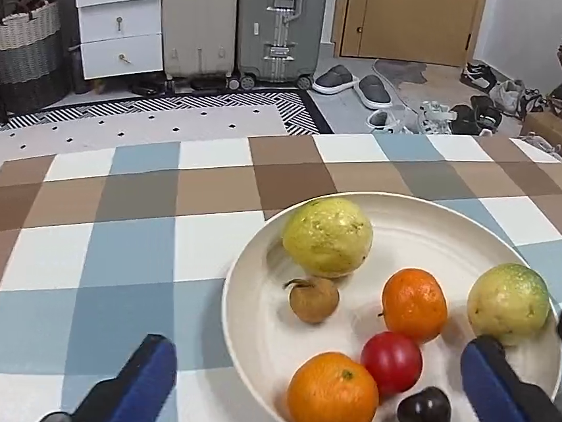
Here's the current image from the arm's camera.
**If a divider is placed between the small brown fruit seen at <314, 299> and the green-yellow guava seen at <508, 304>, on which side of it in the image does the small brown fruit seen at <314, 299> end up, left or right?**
Left

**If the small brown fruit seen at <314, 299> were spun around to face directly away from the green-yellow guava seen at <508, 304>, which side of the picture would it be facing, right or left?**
Left

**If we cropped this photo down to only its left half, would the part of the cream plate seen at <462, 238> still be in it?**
No

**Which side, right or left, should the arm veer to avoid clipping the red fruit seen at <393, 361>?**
Left

